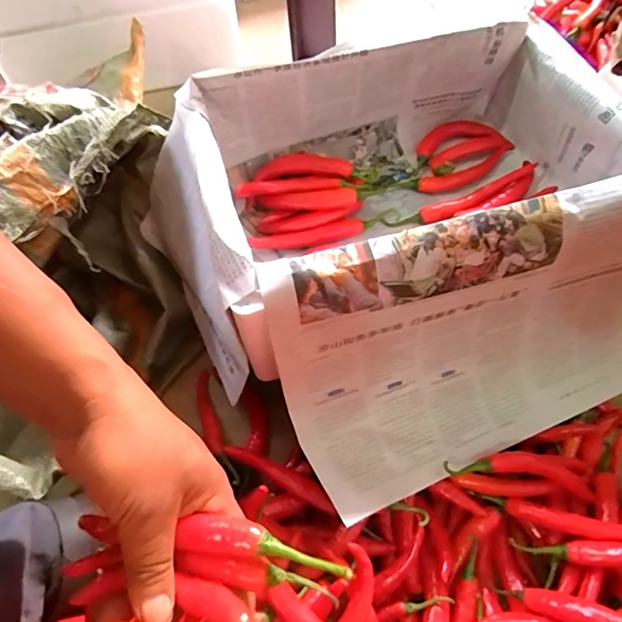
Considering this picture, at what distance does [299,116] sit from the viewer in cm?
52.1

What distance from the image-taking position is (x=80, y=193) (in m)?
0.463

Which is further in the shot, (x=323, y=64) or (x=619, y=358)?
(x=619, y=358)

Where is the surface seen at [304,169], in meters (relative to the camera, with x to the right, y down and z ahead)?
(-0.008, -0.162, 0.540)

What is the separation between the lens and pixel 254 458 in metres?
0.451

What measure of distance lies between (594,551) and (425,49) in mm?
495

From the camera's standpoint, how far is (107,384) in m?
0.269

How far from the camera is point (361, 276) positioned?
0.357 m

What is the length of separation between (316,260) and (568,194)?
21.0 centimetres

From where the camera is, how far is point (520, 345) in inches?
19.27

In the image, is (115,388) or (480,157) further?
(480,157)

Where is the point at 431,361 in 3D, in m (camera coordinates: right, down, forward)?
(0.117, 0.049, 0.457)

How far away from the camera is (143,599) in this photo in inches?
10.22

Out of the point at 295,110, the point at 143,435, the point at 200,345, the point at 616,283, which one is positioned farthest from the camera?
the point at 200,345

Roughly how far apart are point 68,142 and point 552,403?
0.571 metres

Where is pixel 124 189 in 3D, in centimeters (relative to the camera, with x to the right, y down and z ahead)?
(-23.5, -15.3, 59.5)

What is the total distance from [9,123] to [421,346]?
47.0 centimetres

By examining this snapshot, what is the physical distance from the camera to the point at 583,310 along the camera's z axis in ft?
1.582

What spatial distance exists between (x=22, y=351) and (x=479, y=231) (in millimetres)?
322

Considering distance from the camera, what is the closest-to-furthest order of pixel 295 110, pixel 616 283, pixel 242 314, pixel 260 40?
pixel 242 314
pixel 616 283
pixel 295 110
pixel 260 40

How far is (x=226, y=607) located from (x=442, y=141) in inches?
21.28

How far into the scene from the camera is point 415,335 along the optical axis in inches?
16.68

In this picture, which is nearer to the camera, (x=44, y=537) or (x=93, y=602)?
(x=93, y=602)
